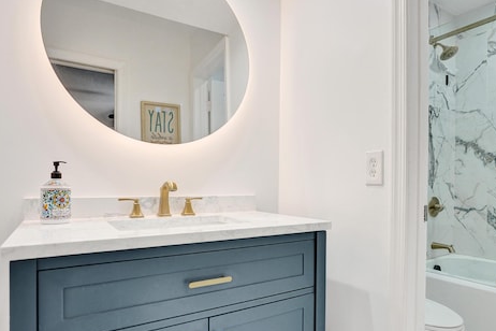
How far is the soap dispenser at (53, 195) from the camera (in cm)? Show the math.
Opposite edges: (55, 160), (55, 222)
True size ≈ 20.6 cm
Apparent size = 222 - 160 = 62 px
Focal length ≈ 340 px
Depth = focal length × true size / apparent size = 340 × 20.6 / 62 = 113.0 cm
